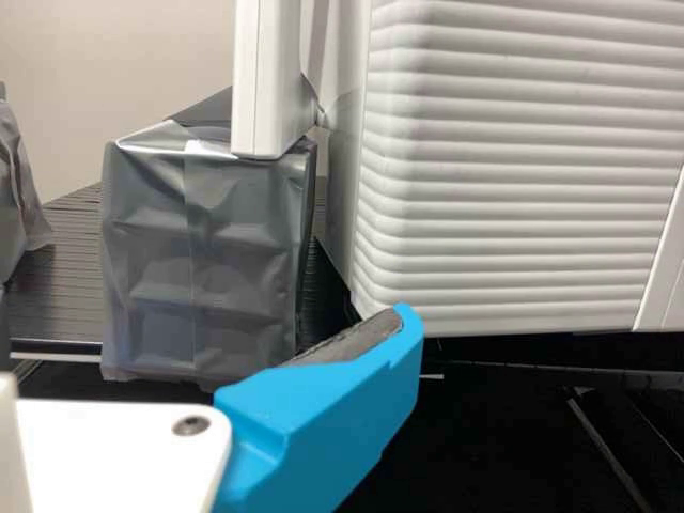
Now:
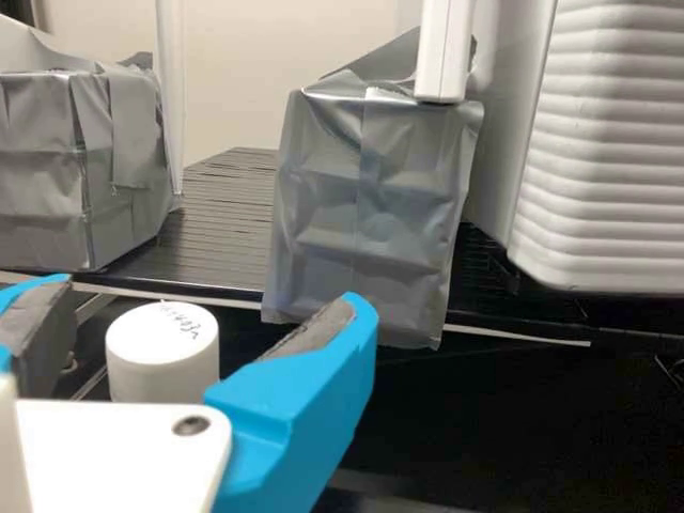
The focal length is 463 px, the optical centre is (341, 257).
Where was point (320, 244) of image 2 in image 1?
[155, 298]
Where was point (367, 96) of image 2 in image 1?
[186, 149]
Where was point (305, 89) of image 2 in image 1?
[120, 141]
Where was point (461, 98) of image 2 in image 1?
[277, 155]
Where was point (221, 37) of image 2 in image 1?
[120, 53]
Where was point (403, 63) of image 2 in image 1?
hidden
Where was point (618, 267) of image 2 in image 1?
[437, 315]
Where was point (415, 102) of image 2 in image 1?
[235, 156]
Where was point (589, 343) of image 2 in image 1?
[442, 376]
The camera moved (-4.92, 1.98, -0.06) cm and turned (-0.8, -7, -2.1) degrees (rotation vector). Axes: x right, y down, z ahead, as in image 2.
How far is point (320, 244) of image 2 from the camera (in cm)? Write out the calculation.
Match in image 1: (155, 298)
Lens distortion: small
Without the rotation = (155, 298) rotated by (0.8, 7, 2.1) degrees = (217, 284)
Disparity in x = 217 - 320 = -103 px
Pixels from centre = 217 - 341 = -124 px
Depth = (focal length * move right - pixels from centre * move ahead) / disparity = (463 * (-4.92) - (-124) * (-0.06)) / (-103) = (-2277.96 - 7.44) / (-103) = -2285.4 / (-103) = 22.2 cm
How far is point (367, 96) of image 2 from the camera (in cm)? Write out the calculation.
Match in image 1: (186, 149)
Lens distortion: small
Without the rotation = (186, 149) rotated by (0.8, 7, 2.1) degrees = (250, 141)
Disparity in x = 250 - 367 = -117 px
Pixels from centre = 250 - 341 = -91 px
Depth = (focal length * move right - pixels from centre * move ahead) / disparity = (463 * (-4.92) - (-91) * (-0.06)) / (-117) = (-2277.96 - 5.46) / (-117) = -2283.42 / (-117) = 19.5 cm
